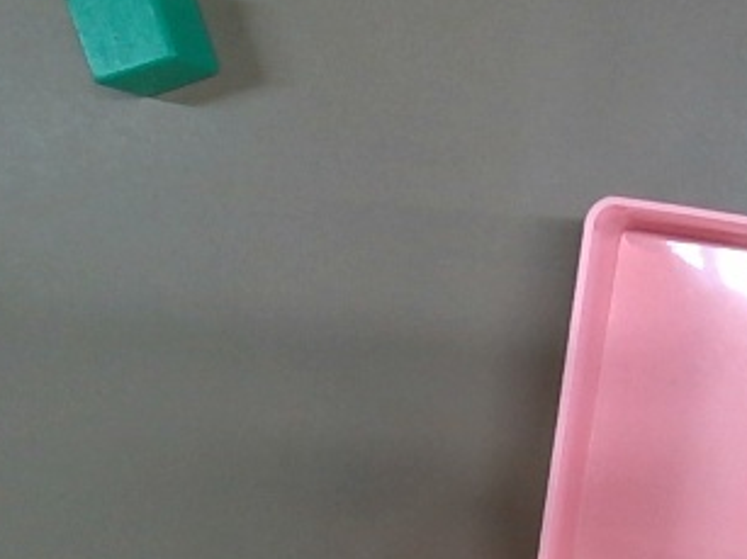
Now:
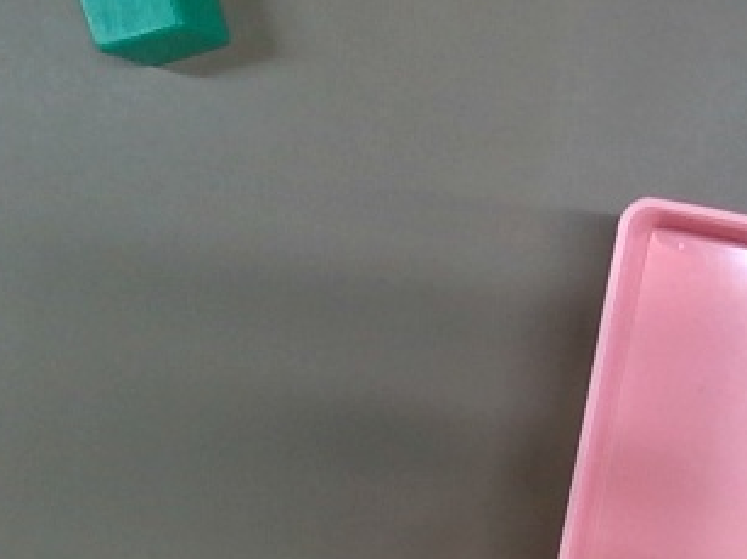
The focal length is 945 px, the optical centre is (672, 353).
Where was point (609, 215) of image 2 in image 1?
[578, 217]
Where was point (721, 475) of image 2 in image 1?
[697, 463]
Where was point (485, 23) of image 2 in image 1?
[457, 44]
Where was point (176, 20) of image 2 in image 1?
[168, 52]
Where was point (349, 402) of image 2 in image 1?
[340, 407]
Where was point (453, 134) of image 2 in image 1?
[431, 150]
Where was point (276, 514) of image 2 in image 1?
[273, 517]
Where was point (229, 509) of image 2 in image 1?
[229, 514]
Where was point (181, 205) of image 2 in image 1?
[176, 226]
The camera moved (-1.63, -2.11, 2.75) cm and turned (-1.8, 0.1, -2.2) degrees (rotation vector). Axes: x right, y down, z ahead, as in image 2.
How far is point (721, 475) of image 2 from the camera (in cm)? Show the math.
Same point in image 1: (697, 463)
Lens distortion: small
With the camera's turn undone = (697, 463) rotated by (1.8, -0.1, 2.2) degrees = (692, 434)
Parallax in y = 434 - 475 = -41 px
Pixels from centre = 434 - 353 = 81 px
Depth = (focal length × move down - pixels from centre × move ahead) / parallax = (945 × (-2.11) - 81 × 2.75) / (-41) = (-1993.95 - 222.75) / (-41) = -2216.7 / (-41) = 54.1 cm
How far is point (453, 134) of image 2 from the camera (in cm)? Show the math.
Same point in image 1: (431, 150)
Lens distortion: small
With the camera's turn undone = (431, 150) rotated by (1.8, -0.1, 2.2) degrees = (436, 109)
Parallax in y = 109 - 134 = -25 px
Pixels from centre = 109 - 353 = -244 px
Depth = (focal length × move down - pixels from centre × move ahead) / parallax = (945 × (-2.11) - (-244) × 2.75) / (-25) = (-1993.95 - (-671)) / (-25) = -1322.95 / (-25) = 52.9 cm
